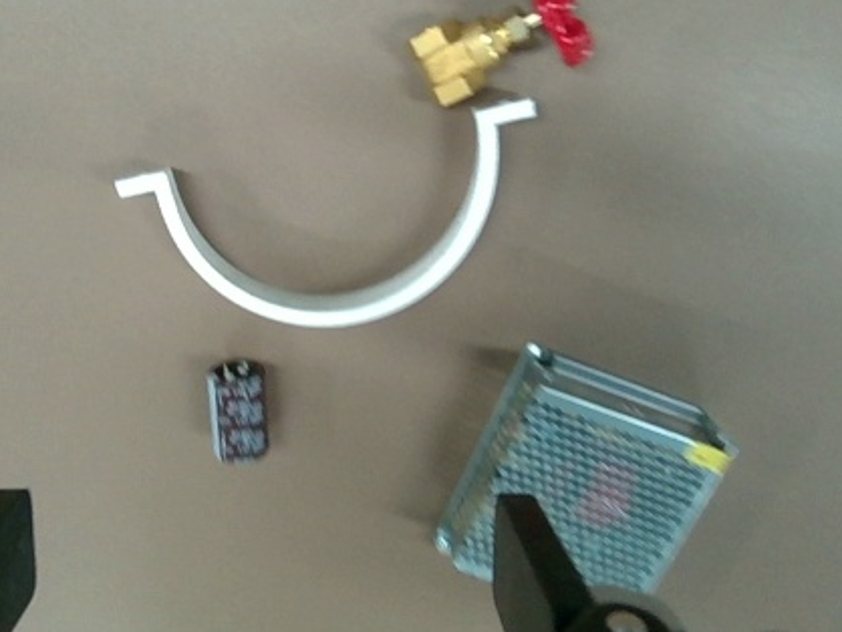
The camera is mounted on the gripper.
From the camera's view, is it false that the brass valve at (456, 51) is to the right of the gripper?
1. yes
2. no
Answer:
2.
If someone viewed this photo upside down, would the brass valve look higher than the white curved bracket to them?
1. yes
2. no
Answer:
2.
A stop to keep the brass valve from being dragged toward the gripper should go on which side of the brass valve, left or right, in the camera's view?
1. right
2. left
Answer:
2.
